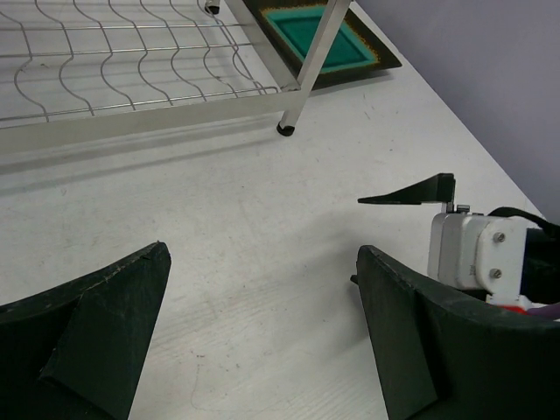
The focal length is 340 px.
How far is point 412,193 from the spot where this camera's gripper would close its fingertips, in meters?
0.190

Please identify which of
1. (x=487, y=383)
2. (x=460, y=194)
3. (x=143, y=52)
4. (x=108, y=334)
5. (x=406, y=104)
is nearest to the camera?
(x=487, y=383)

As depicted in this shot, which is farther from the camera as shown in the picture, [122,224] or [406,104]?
[406,104]

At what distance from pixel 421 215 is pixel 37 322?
0.453 m

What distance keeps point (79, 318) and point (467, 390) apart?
0.088 meters

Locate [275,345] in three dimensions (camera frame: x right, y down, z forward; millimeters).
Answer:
(2, 121, 316)

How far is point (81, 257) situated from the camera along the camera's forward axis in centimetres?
30.6

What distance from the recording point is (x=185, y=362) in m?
0.288

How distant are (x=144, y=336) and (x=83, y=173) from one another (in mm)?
279

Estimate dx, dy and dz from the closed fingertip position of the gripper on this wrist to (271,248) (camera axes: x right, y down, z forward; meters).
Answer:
(0.004, 0.020, 0.216)

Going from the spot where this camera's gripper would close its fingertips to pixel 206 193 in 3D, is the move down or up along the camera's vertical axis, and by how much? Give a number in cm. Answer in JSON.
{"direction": "up", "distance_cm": 3.8}

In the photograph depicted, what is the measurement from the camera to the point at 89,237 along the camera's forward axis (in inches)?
12.47

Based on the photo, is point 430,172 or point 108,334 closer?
point 108,334

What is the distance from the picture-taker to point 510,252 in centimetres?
18.9

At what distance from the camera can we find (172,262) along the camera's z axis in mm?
327

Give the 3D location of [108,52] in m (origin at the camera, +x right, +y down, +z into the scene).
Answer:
(-0.212, -0.206, 0.438)

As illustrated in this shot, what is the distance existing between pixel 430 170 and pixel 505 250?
34.2 centimetres

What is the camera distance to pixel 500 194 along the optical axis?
52.3 centimetres

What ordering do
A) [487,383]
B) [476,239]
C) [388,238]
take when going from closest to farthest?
[487,383]
[476,239]
[388,238]

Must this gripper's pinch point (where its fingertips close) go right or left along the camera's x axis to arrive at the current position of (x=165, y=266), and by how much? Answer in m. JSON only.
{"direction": "left", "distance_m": 0.041}

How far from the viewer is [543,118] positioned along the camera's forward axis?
0.531 meters

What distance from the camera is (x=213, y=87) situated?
0.461 m

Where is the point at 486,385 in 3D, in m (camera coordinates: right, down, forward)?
(0.038, 0.031, 0.061)

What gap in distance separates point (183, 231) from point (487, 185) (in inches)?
18.13

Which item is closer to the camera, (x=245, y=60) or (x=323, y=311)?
(x=323, y=311)

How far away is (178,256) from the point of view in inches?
13.05

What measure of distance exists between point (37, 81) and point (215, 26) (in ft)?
0.885
